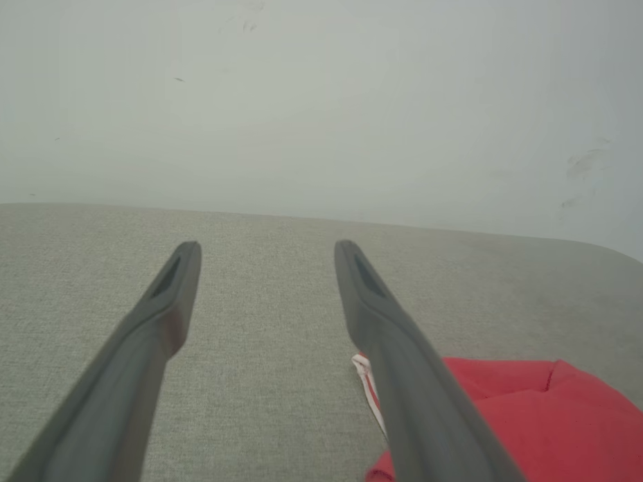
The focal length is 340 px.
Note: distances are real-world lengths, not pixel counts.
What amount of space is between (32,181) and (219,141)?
1.151 ft

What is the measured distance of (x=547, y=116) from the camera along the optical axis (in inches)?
27.55

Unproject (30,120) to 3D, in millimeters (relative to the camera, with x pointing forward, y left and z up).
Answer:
(498, 486, 202)

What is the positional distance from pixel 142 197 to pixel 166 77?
0.722ft

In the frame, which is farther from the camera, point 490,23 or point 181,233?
point 490,23

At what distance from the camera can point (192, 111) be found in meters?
0.549

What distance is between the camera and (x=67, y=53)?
46.6 centimetres

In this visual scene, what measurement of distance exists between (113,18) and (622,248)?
1.229 m

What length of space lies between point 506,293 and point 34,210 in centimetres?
58.8

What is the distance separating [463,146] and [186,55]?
53.8 centimetres

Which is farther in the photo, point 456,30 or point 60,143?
point 456,30

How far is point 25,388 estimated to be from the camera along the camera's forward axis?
196 millimetres

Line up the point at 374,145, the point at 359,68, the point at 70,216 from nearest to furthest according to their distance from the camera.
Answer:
the point at 70,216 < the point at 359,68 < the point at 374,145

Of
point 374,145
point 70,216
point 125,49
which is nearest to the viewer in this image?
point 70,216

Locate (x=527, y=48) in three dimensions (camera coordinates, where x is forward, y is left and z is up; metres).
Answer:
(0.626, -0.368, 0.345)

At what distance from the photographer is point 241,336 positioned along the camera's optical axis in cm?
27.1

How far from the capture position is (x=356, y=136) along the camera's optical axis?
2.083 ft

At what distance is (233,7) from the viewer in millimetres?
493

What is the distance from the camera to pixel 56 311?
0.250 metres

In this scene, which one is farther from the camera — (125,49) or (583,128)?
(583,128)

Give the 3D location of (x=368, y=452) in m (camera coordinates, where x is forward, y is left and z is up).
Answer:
(0.220, -0.029, -0.132)

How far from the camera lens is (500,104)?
667mm

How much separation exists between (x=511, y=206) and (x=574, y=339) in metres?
0.496
